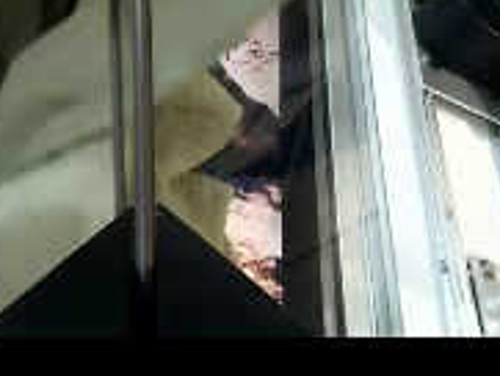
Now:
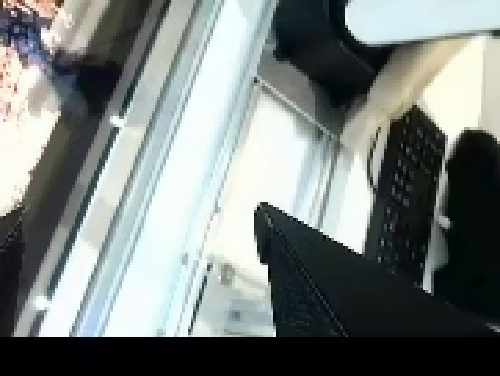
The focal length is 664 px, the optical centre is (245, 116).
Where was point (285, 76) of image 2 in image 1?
[447, 82]
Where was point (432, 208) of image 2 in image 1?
out of view
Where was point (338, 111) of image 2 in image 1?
out of view
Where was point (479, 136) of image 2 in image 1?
out of view
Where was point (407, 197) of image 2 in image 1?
out of view
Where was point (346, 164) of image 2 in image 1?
out of view
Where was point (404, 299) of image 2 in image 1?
on the gripper
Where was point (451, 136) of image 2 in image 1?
out of view
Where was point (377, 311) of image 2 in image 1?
on the gripper
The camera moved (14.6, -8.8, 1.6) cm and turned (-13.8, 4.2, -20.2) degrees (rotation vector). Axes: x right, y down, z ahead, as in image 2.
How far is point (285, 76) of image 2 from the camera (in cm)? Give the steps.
Match in image 1: (447, 82)
Lens distortion: small
Corrected for the turn = (447, 82) rotated by (13.8, -4.2, 20.2) degrees = (428, -12)
Shift in x = 428 - 285 = 143 px
Pixels from centre = 428 - 245 = 183 px
Depth = (focal length · move right - pixels from centre · move ahead) / shift = (664 · 14.6 - 183 · 1.6) / 143 = (9694.4 - 292.8) / 143 = 9401.6 / 143 = 65.7 cm
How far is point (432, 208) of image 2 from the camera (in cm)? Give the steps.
Match in image 1: out of view, so can't triangulate
Depth by eye ≈ 78.0 cm
